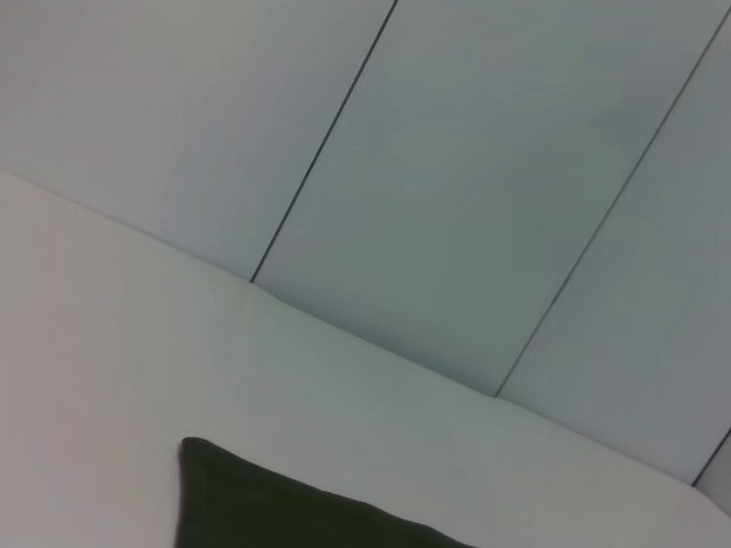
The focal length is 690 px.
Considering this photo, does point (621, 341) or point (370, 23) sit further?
point (621, 341)

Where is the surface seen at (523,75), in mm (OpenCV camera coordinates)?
(211, -258, 890)

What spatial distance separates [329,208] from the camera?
35.38 inches

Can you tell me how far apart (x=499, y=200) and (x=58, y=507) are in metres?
0.709

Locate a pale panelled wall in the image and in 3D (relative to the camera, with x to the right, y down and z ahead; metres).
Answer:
(457, 171), at (0.131, -0.140, 0.910)

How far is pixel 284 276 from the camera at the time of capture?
0.913 m

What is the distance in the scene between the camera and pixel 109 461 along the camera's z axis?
0.397m

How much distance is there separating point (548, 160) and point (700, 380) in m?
0.423

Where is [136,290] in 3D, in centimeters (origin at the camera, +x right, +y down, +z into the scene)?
(-21.2, 1.1, 67.0)

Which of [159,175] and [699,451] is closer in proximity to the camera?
[159,175]

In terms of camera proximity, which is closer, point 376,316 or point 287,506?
point 287,506

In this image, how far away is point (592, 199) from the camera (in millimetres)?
946

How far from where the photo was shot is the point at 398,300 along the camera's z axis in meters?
0.945

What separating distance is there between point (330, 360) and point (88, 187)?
359mm

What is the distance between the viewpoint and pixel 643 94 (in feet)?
3.010

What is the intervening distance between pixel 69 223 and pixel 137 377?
321 millimetres

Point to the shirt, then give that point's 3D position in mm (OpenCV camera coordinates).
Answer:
[264,507], at (-57, 139, 425)

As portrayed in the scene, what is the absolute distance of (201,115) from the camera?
33.06 inches

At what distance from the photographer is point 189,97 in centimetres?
83.2
